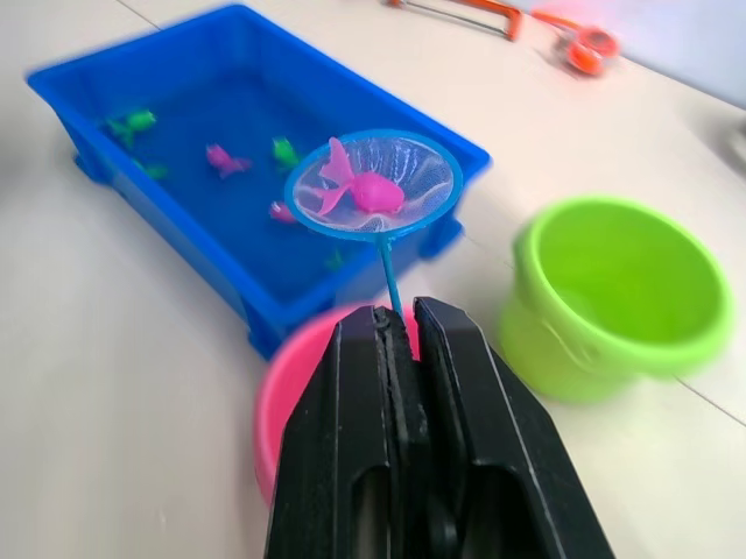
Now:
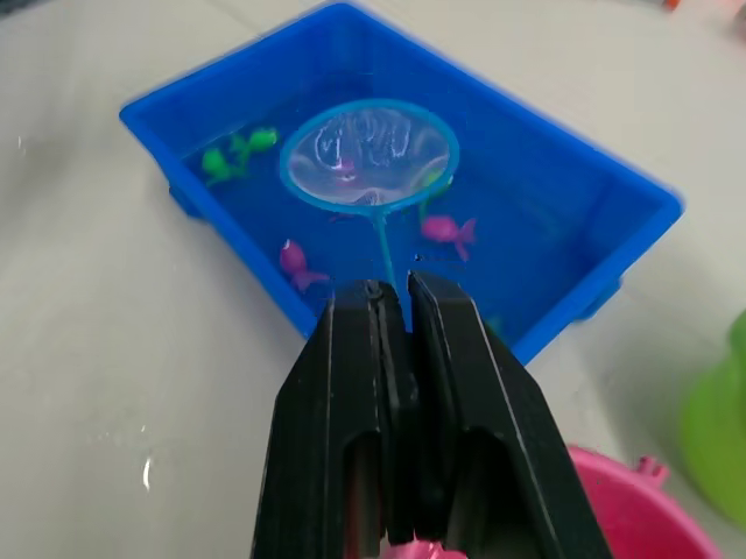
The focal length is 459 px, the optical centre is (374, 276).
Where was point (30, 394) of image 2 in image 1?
out of view
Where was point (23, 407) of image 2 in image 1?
out of view
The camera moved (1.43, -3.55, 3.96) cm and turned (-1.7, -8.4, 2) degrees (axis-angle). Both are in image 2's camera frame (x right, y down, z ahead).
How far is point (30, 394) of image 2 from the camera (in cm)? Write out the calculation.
Match in image 1: out of view, so can't triangulate
Depth ~ 29.6 cm
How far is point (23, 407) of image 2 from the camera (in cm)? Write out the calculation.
Match in image 1: out of view, so can't triangulate
Depth ~ 29.1 cm
